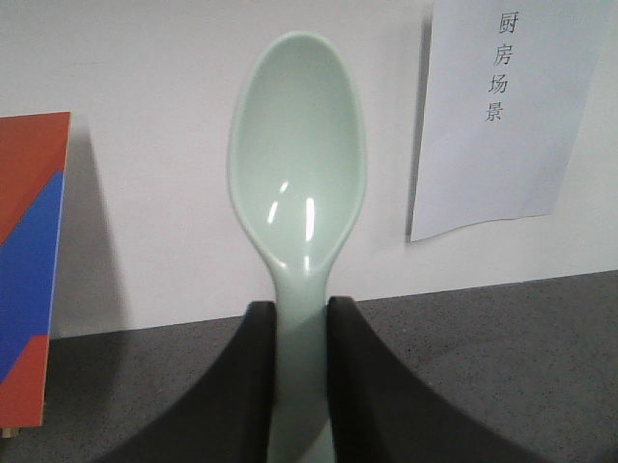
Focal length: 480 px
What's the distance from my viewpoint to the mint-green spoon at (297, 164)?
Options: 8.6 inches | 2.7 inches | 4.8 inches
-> 4.8 inches
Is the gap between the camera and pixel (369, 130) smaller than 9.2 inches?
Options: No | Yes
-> No
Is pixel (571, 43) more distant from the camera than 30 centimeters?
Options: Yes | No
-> Yes
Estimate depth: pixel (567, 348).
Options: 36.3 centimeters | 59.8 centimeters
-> 59.8 centimeters
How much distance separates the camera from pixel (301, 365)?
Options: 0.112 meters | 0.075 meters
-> 0.112 meters
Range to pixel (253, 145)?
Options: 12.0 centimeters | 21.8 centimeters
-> 12.0 centimeters
